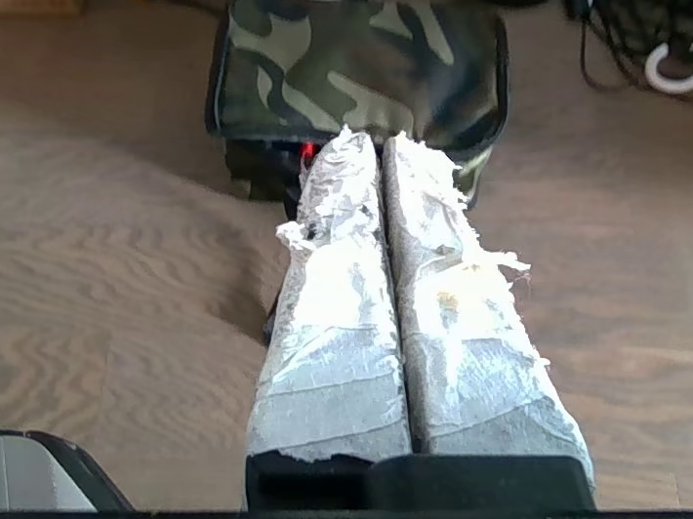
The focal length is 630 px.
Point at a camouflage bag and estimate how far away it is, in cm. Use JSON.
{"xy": [380, 67], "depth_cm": 65.9}
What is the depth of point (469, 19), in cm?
69.2
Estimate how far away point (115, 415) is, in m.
0.686
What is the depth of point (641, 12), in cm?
88.9
